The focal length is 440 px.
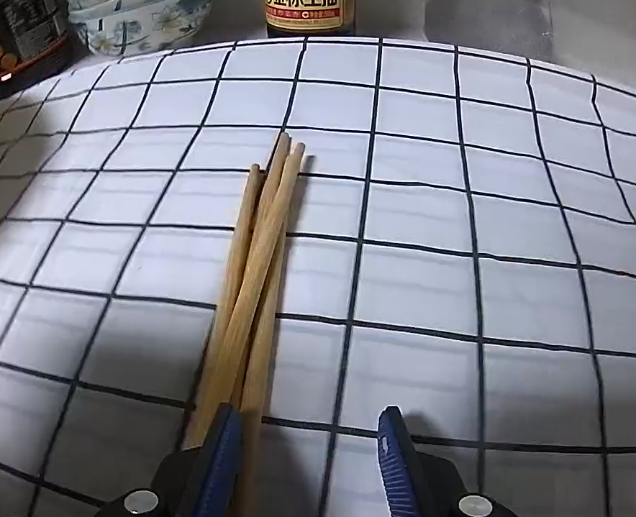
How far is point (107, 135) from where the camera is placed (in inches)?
9.45

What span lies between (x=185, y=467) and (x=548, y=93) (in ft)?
0.90

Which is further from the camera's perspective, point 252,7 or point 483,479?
point 252,7

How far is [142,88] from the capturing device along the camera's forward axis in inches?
10.13

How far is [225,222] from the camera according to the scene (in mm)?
187

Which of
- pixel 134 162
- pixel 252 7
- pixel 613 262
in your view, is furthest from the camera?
pixel 252 7

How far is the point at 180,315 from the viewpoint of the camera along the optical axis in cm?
15.6

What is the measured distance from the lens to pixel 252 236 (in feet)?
0.58

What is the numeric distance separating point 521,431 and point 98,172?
231 mm

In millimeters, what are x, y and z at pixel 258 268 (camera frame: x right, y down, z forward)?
(-22, 4, 164)

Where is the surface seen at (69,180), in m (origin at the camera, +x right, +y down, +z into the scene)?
(-0.135, -0.047, 0.214)

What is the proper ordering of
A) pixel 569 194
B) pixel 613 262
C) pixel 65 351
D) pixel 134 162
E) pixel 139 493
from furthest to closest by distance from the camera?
pixel 134 162 > pixel 569 194 > pixel 613 262 > pixel 65 351 > pixel 139 493

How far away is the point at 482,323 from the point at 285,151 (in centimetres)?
12.5

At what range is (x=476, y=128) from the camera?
229 millimetres

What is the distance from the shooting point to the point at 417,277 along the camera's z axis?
16.6 cm

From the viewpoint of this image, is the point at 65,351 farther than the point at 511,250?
No

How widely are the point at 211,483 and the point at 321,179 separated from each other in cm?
15.0

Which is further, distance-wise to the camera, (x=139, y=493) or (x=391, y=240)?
(x=391, y=240)

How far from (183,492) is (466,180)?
0.594ft

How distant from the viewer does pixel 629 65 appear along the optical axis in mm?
324

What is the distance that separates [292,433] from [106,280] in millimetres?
101

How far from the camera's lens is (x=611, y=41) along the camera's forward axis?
0.32m

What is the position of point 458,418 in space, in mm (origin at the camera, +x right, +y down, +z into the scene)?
(45, 50, 129)
